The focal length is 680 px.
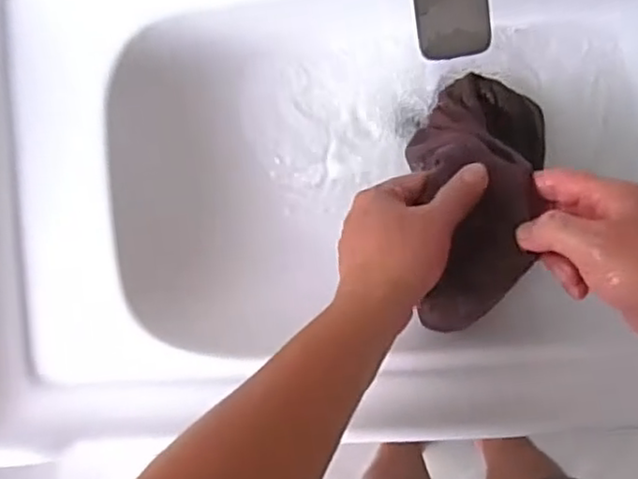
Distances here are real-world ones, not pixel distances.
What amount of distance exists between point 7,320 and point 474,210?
37.6cm

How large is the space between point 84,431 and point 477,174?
35.8 centimetres

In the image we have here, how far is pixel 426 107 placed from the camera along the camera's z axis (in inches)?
24.57

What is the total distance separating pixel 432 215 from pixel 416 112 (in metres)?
0.203

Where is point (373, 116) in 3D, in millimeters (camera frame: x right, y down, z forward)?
(51, -115, 643)

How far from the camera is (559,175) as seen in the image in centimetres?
47.5

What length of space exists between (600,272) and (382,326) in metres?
0.136

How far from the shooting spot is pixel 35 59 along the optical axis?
561 millimetres

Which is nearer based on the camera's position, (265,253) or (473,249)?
(473,249)

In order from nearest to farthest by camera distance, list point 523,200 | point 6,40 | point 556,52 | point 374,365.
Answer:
1. point 374,365
2. point 523,200
3. point 6,40
4. point 556,52

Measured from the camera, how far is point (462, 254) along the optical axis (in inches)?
18.51

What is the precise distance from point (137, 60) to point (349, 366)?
0.331 metres

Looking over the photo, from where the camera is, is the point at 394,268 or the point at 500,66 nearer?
the point at 394,268

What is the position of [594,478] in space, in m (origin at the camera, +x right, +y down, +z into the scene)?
(0.532, 0.461, 1.336)

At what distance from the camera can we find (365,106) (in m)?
0.643

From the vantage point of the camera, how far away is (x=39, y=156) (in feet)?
1.852

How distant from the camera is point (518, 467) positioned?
102.5cm

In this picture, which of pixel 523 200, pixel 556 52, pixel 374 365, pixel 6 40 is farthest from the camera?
pixel 556 52

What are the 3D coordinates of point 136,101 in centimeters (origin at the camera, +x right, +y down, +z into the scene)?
(-15.8, -11.9, 58.6)

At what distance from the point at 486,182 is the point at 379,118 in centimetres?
18.6

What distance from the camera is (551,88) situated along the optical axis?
24.47 inches

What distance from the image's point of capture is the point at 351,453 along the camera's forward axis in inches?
50.50
